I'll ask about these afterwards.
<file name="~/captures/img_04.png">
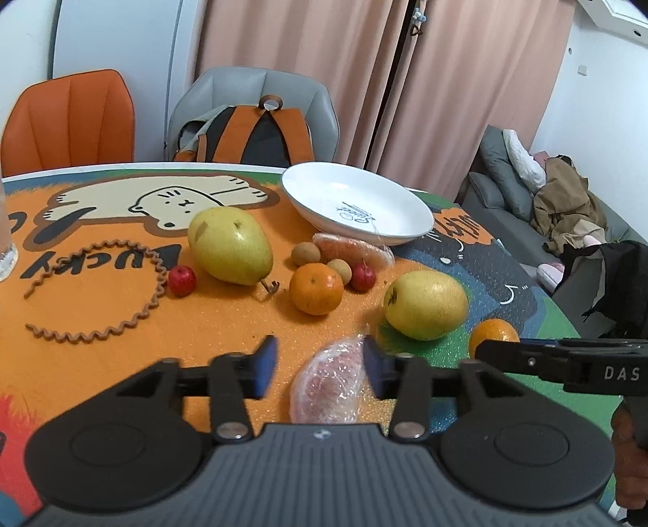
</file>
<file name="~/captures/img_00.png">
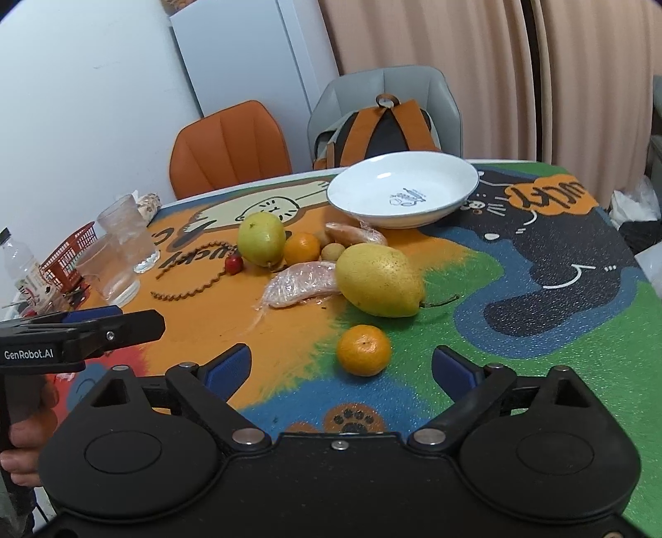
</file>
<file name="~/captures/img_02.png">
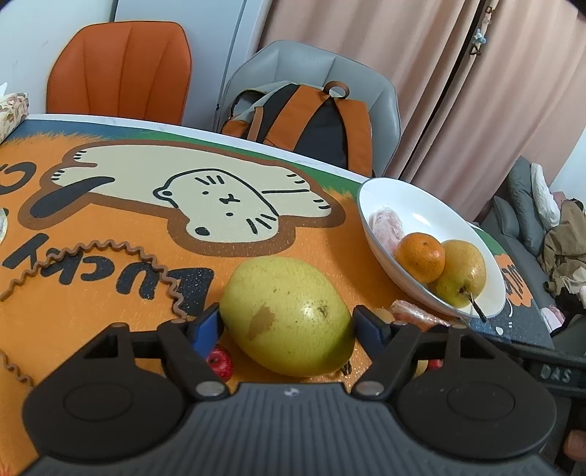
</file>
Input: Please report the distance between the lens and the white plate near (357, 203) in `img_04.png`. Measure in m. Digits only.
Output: 0.426
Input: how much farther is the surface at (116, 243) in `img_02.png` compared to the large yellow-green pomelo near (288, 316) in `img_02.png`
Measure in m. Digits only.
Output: 0.063
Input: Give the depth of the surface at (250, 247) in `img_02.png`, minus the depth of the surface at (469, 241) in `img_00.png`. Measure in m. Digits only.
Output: -0.102
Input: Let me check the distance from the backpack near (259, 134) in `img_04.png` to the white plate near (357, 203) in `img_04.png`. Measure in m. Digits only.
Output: 0.395
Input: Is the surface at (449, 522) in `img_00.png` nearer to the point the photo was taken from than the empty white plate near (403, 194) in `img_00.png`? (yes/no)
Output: Yes.
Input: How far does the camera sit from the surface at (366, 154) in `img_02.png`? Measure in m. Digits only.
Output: 0.582
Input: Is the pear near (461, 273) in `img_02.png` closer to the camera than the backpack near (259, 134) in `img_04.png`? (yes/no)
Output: Yes.
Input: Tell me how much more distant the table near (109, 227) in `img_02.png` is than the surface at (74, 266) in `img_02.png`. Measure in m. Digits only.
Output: 0.035
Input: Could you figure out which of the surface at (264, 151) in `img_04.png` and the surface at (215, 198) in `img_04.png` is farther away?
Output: surface at (264, 151) in `img_04.png`
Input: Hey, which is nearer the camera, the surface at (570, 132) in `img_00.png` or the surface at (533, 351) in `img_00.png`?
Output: surface at (533, 351) in `img_00.png`
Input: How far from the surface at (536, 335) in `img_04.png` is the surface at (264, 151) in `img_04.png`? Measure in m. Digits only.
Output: 0.652
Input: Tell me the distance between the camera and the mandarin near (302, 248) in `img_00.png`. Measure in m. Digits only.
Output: 0.327
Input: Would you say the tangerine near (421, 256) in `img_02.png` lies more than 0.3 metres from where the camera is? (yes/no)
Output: No.
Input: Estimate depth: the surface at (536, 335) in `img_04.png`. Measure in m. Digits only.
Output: 0.293
